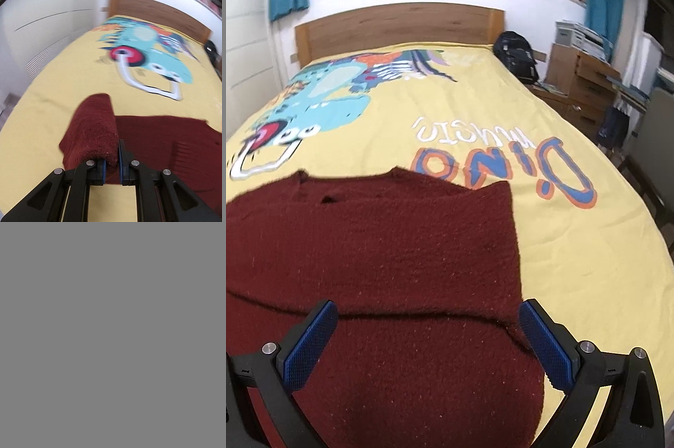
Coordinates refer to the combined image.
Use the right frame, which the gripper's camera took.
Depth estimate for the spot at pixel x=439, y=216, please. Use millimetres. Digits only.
263
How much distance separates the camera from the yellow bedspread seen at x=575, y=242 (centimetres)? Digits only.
28.0
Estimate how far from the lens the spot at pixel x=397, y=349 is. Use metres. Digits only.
0.176
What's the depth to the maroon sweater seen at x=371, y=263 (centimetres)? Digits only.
21.9
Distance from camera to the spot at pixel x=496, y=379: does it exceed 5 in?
Yep
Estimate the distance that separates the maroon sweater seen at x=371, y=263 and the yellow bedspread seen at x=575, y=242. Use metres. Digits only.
0.276
